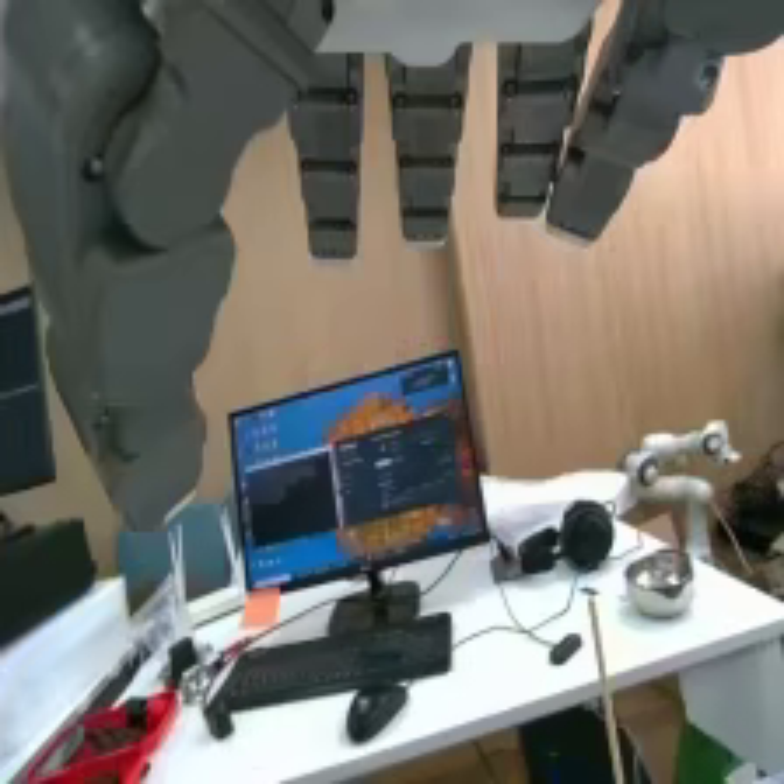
Q1. One statement says the metal bowl at (x=659, y=582) is right of the image centre; another says it is left. Which should be accepted, the first or the second?
[1] the first
[2] the second
A1. 1

Q2. Which side edge, left or right, would the metal bowl at (x=659, y=582) leave the frame through if it took the longest horizontal path out?
[1] left
[2] right
A2. 1

Q3. If the metal bowl at (x=659, y=582) and the monitor were each laid flat in a case, which would need the shorter case, the metal bowl at (x=659, y=582) or the monitor?
[1] the monitor
[2] the metal bowl
A3. 2

Q4. At the same distance, could all of the metal bowl at (x=659, y=582) be captured in a frame sized to just contain the monitor?
[1] yes
[2] no
A4. 1

